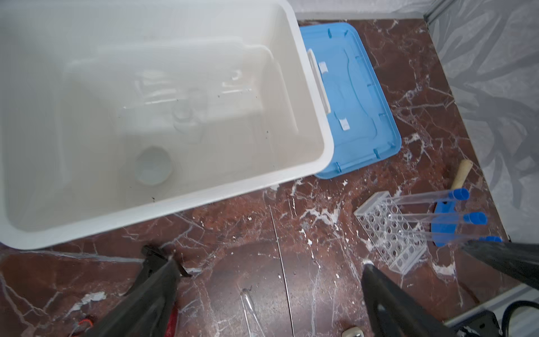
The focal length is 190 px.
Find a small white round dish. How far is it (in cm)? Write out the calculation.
Position in the image: (153, 164)
Edge pixels: (140, 154), (166, 180)
Apparent span = √((166 - 140)² + (180 - 154)²) = 37 px
Actual span ≈ 5.9 cm
Depth = focal length × actual span / apparent span = 190 × 5.9 / 37 = 30.3 cm
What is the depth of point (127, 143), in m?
0.34
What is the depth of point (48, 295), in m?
0.28
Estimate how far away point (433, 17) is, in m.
0.59
